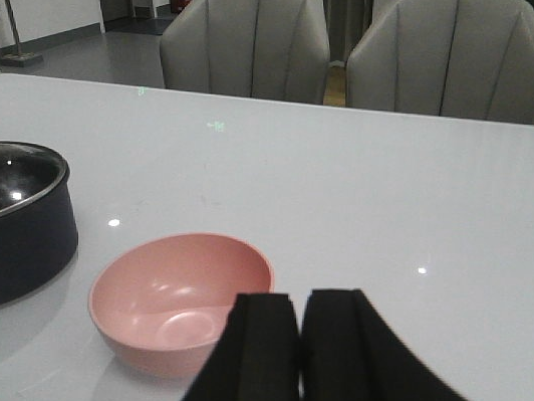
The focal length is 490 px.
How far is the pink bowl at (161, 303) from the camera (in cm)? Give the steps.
Real span ≈ 13.1 cm
Edge pixels: (118, 356), (227, 236)
Span in the image = √((227 - 118)² + (356 - 236)²) = 162 px
Depth = focal length · real span / span in the image = 490 · 13.1 / 162 = 39.6 cm
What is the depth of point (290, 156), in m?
0.713
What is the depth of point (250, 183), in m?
0.635
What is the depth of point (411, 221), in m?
0.559
